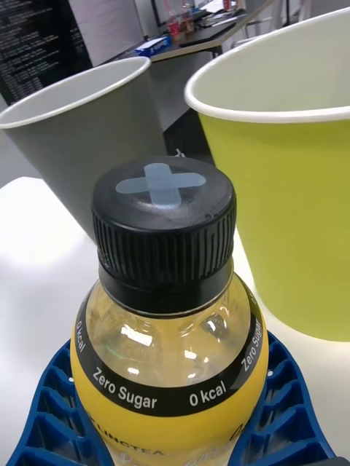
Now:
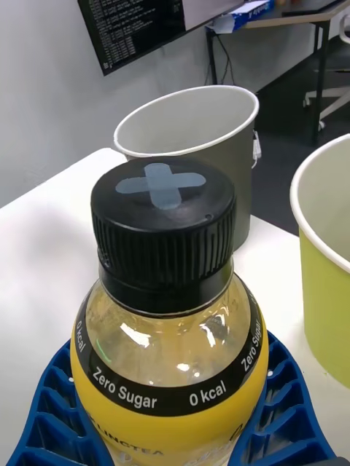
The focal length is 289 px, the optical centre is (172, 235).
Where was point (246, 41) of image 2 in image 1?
[155, 77]
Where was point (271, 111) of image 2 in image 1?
[193, 134]
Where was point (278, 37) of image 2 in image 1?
[184, 72]
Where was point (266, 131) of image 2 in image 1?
[192, 152]
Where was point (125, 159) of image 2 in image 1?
[43, 183]
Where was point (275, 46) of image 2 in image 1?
[183, 80]
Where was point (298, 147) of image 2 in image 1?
hidden
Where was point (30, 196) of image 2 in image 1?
out of view
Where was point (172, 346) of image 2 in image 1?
moved
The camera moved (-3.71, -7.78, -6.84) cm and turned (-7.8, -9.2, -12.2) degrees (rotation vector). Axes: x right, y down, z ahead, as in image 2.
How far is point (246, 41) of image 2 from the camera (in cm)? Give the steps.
Same point in image 1: (155, 77)
Lens distortion: too large to triangulate
Depth ≈ 234.4 cm
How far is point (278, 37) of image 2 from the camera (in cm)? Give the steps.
Same point in image 1: (184, 72)
Lens distortion: too large to triangulate
Depth ≈ 258.0 cm
